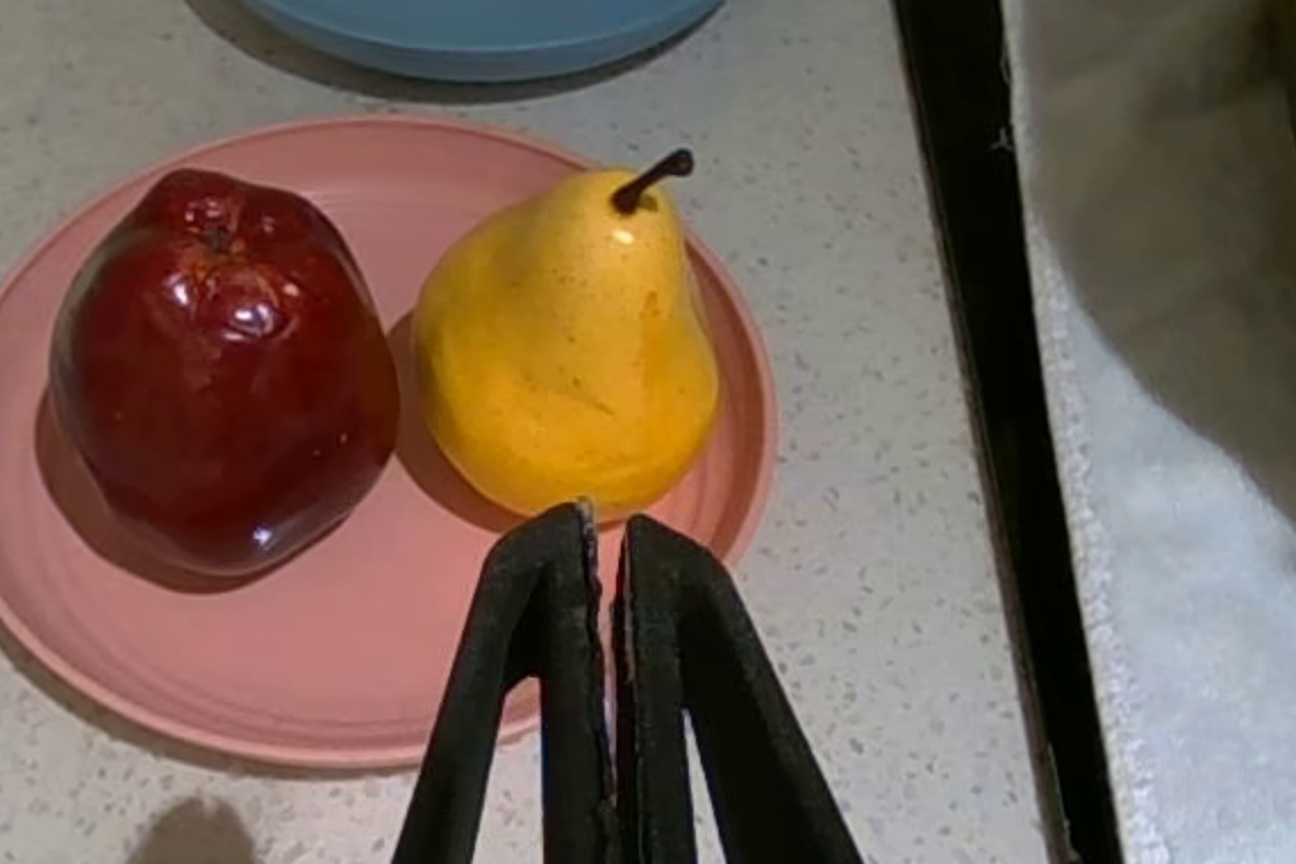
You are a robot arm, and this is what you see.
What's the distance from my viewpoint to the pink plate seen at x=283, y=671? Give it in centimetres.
32.0
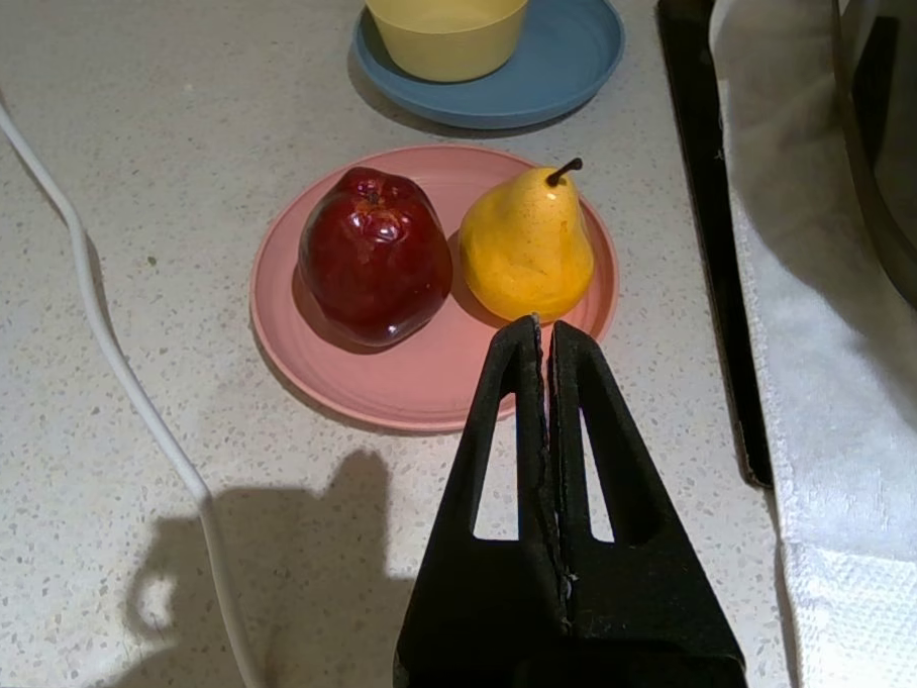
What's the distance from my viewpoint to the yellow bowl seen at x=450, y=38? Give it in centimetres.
43.2
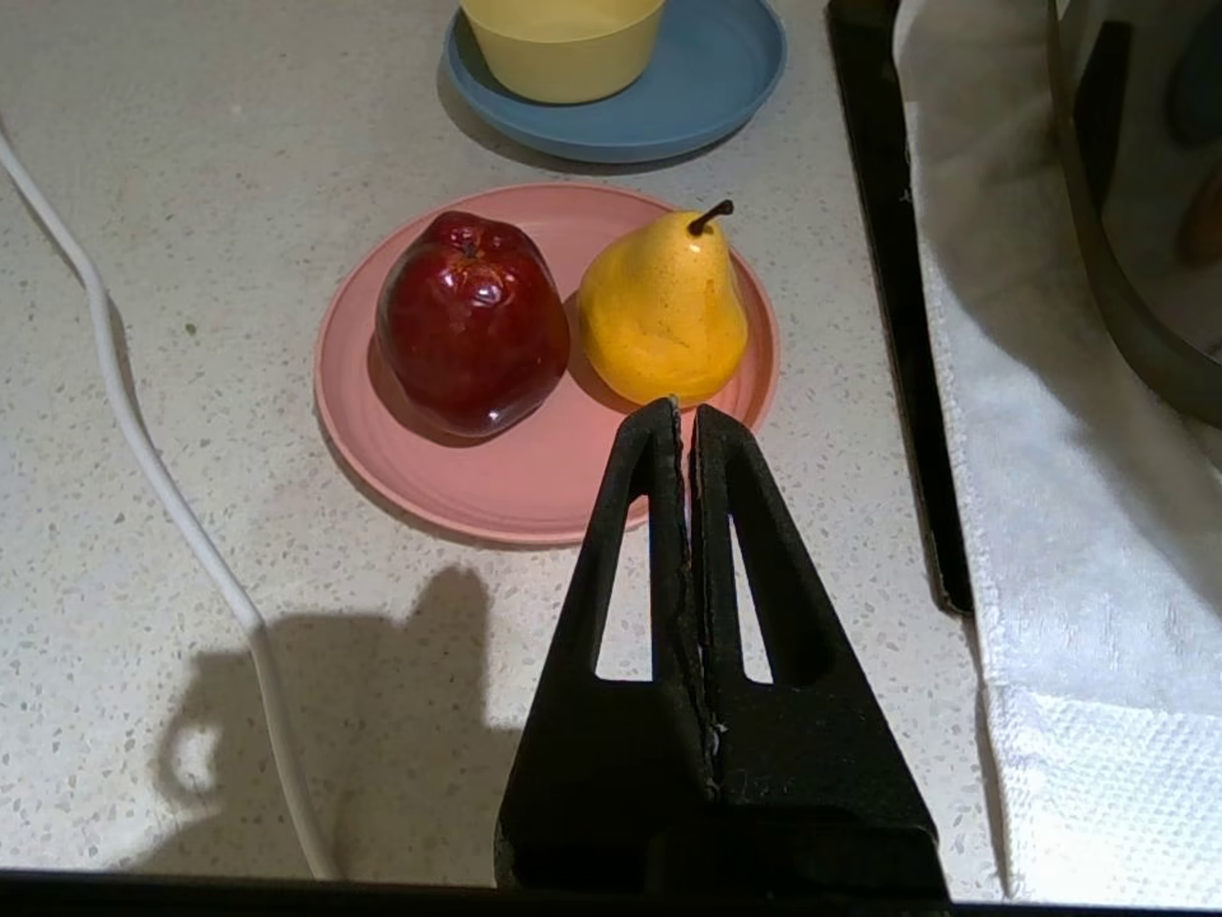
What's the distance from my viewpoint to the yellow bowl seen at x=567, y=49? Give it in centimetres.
43.2
